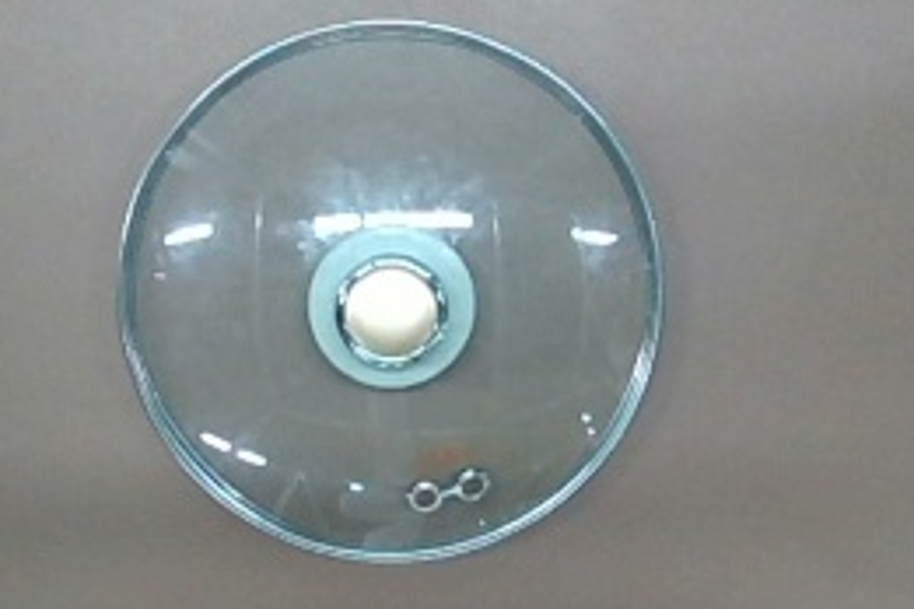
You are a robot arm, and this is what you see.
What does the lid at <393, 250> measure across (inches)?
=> 9.4 inches
